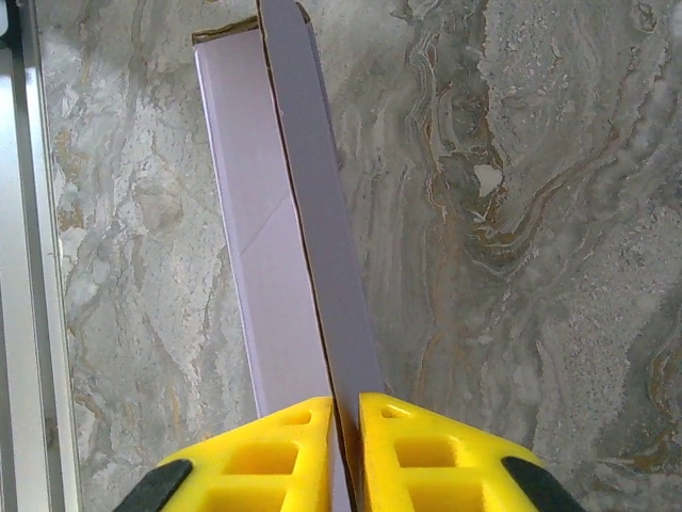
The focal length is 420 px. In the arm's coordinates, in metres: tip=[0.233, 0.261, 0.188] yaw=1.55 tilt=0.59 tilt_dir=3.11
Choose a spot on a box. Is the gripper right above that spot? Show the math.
Box: pixel (309, 340)
Going straight down, the gripper lands at: (345, 353)
Gap right in the image: about -0.010 m
Gap up in the image: about 0.015 m
Image right, in the arm's axes = (cos(yaw), sin(yaw)) = (cos(1.55), sin(1.55)) = (0.021, 1.000)
Image up, in the arm's axes = (-sin(yaw), cos(yaw)) = (-1.000, 0.021)
Move = gap right * image right + gap up * image up = -0.010 * (0.021, 1.000) + 0.015 * (-1.000, 0.021) = (-0.015, -0.010) m
Target = tip + move = (0.233, 0.261) + (-0.015, -0.010) = (0.218, 0.251) m
Length of the move = sqrt((-0.015)^2 + (-0.010)^2) = 0.018 m
Lined up (within 0.02 m)? 0.018 < 0.02, so yes
